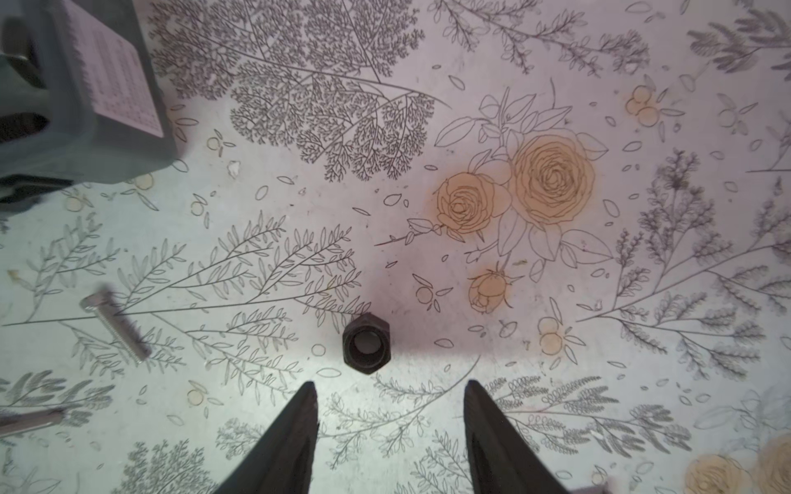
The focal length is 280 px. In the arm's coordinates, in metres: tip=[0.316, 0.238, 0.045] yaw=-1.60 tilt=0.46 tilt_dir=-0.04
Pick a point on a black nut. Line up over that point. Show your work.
Black nut: at (366, 333)
Where the gripper would land: (391, 365)
Offset right in the image ≈ -0.011 m
Offset up in the image ≈ 0.012 m
Image right, in the arm's axes = (cos(yaw), sin(yaw)) = (cos(-1.60), sin(-1.60)) = (-0.029, -1.000)
Image up, in the arm's axes = (-sin(yaw), cos(yaw)) = (1.000, -0.029)
Move = offset right * image right + offset up * image up = -0.011 * (-0.029, -1.000) + 0.012 * (1.000, -0.029) = (0.012, 0.011) m
Target = tip + move = (0.316, 0.238) + (0.012, 0.011) = (0.328, 0.249) m
Distance to move = sqrt(0.012^2 + 0.011^2) = 0.016 m
Lined up before moving (within 0.02 m)? 0.016 < 0.02, so yes
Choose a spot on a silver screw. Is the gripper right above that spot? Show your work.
Silver screw: at (100, 309)
Where the gripper would land: (391, 365)
Offset right in the image ≈ -0.137 m
Offset up in the image ≈ 0.019 m
Image right, in the arm's axes = (cos(yaw), sin(yaw)) = (cos(-1.60), sin(-1.60)) = (-0.029, -1.000)
Image up, in the arm's axes = (-sin(yaw), cos(yaw)) = (1.000, -0.029)
Move = offset right * image right + offset up * image up = -0.137 * (-0.029, -1.000) + 0.019 * (1.000, -0.029) = (0.023, 0.136) m
Target = tip + move = (0.316, 0.238) + (0.023, 0.136) = (0.339, 0.374) m
Distance to move = sqrt(0.023^2 + 0.136^2) = 0.138 m
Lined up (within 0.02 m)? 0.138 >= 0.02, so no
